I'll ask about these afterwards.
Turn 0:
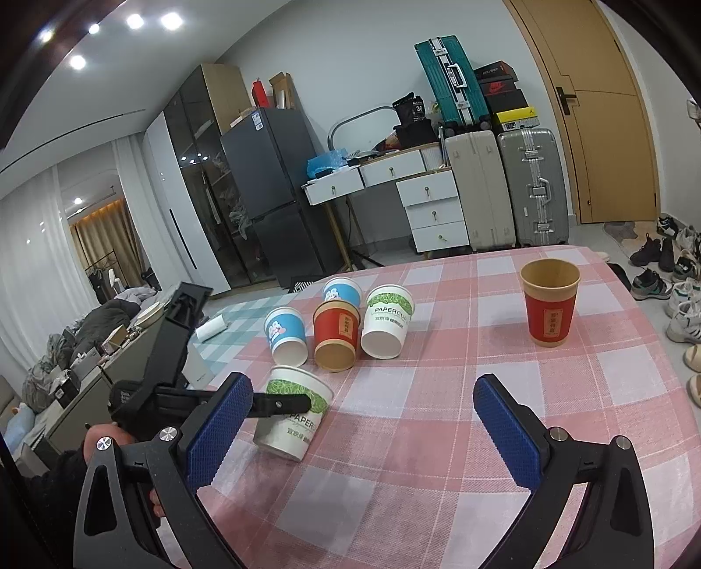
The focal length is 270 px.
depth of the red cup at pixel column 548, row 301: 229 millimetres
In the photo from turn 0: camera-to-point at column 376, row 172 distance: 1512 millimetres
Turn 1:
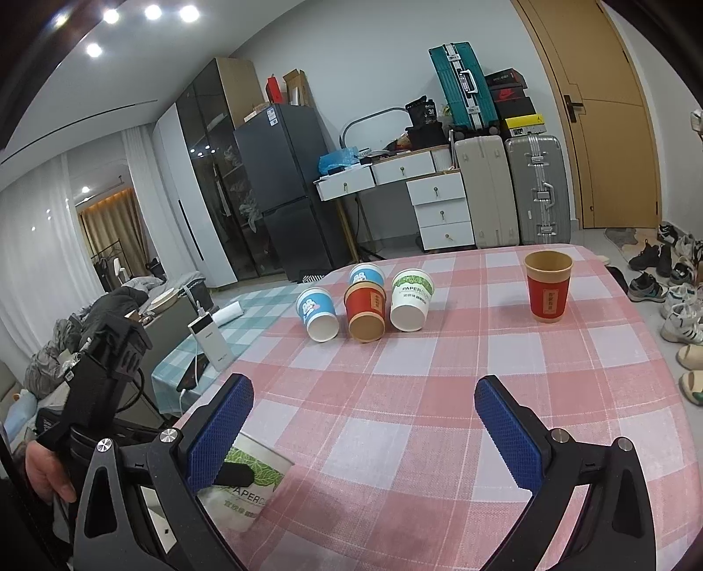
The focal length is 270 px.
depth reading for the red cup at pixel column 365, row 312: 397 millimetres
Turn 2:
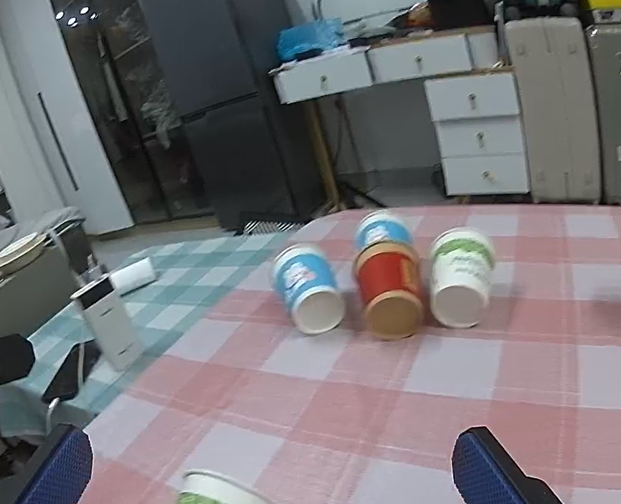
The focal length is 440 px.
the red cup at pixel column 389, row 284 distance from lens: 412 millimetres
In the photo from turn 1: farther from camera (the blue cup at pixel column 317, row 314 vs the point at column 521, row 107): the point at column 521, row 107
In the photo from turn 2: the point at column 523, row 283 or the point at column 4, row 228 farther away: the point at column 4, row 228
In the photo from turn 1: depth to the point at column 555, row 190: 1170 millimetres
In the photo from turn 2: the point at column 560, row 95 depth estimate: 1353 millimetres
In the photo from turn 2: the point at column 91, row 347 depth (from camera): 747 millimetres
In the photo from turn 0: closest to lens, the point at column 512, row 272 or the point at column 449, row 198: the point at column 512, row 272
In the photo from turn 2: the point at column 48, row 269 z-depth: 1059 millimetres
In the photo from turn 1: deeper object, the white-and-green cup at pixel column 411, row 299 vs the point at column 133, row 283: the point at column 133, row 283
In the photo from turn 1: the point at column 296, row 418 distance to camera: 316 millimetres
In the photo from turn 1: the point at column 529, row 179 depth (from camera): 1224 millimetres
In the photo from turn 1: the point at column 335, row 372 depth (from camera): 379 millimetres
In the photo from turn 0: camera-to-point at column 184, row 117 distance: 1756 millimetres
